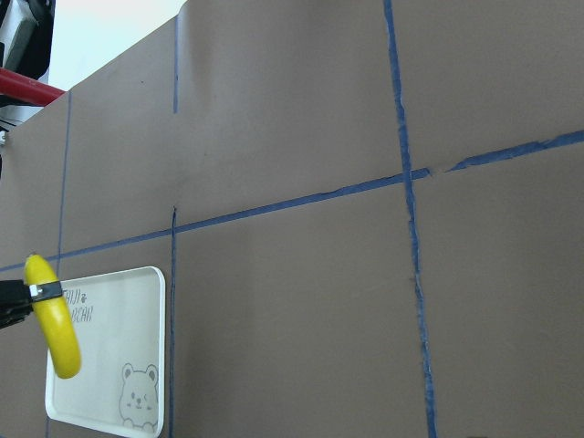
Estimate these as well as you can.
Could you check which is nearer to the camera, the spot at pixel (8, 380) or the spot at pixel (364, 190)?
The spot at pixel (364, 190).
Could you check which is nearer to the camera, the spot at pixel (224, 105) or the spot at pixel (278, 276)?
The spot at pixel (278, 276).
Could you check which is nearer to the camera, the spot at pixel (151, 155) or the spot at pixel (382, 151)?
The spot at pixel (382, 151).
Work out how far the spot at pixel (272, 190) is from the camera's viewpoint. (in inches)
22.5 inches.
